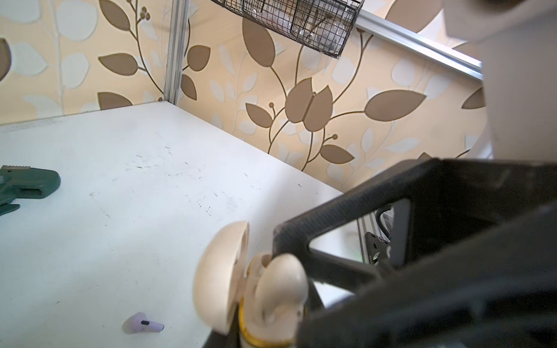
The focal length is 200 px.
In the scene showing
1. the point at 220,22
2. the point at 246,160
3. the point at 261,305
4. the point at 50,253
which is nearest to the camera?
the point at 261,305

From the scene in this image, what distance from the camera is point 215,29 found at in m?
0.626

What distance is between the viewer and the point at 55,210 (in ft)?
0.875

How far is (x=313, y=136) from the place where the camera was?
2.220 ft

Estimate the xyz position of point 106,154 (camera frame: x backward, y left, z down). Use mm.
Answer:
(-385, 335, -36)

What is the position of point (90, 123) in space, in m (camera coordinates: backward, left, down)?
(-0.440, 0.419, -0.105)

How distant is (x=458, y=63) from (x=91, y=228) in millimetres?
789

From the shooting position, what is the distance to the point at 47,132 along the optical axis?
0.369 metres

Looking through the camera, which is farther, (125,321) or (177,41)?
(177,41)

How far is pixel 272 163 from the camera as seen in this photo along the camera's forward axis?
0.620m

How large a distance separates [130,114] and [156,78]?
0.183m

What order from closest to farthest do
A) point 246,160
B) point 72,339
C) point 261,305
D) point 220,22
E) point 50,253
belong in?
point 261,305 < point 72,339 < point 50,253 < point 246,160 < point 220,22

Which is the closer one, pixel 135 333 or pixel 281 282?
pixel 281 282

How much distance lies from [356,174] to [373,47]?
0.347 metres

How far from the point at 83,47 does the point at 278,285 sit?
2.096 ft

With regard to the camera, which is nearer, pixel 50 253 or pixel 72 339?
pixel 72 339

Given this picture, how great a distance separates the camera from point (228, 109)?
715 millimetres

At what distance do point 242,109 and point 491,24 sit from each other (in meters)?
0.684

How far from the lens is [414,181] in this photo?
0.079m

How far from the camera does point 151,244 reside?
0.924 feet

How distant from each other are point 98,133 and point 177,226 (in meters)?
0.292

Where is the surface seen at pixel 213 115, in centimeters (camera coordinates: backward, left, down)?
(-73.8, 24.0, -20.2)

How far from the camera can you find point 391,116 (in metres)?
0.597
